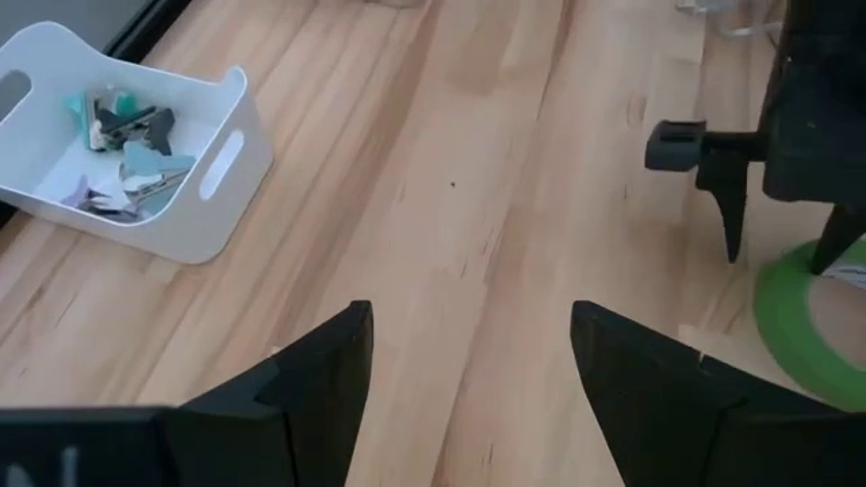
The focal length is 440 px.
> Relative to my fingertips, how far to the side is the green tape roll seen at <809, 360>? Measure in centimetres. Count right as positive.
23.1
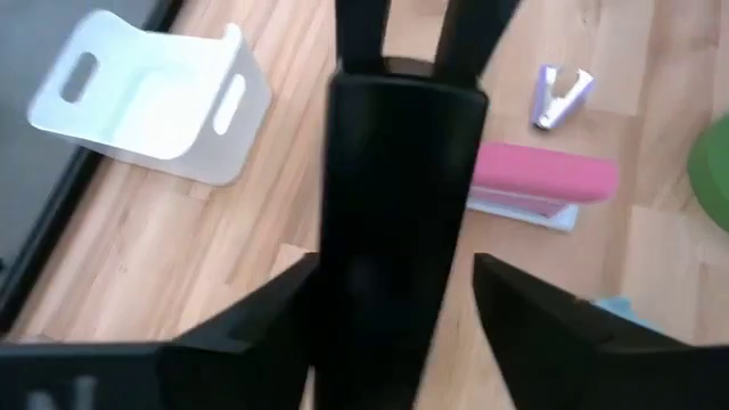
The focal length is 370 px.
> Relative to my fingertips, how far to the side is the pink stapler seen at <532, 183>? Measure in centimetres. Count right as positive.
9.6
